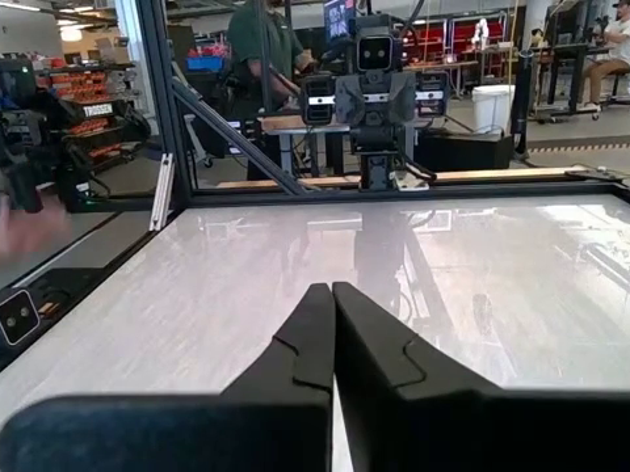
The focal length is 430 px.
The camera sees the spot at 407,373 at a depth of 2.6 inches.
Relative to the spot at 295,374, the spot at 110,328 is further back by 13.9 inches.
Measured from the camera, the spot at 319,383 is 2.4 inches away.
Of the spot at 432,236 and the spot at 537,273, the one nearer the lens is the spot at 537,273.
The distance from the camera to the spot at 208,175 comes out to 36.4 inches.
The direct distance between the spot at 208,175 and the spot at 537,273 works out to 26.3 inches.
